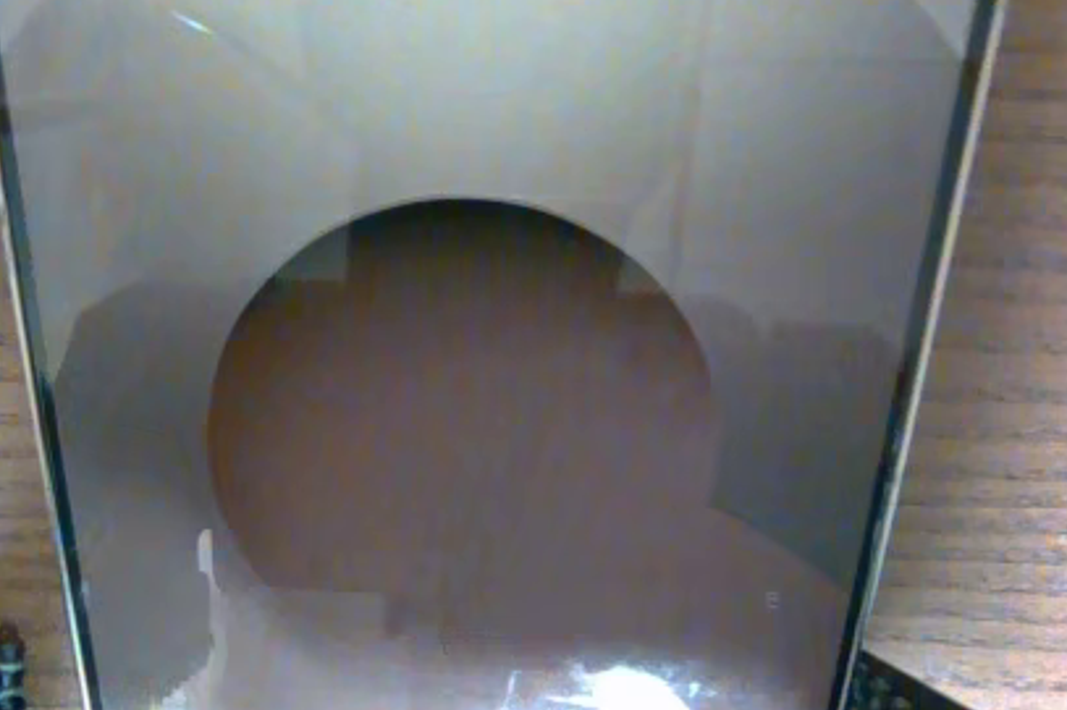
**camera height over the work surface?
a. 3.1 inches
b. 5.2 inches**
a. 3.1 inches

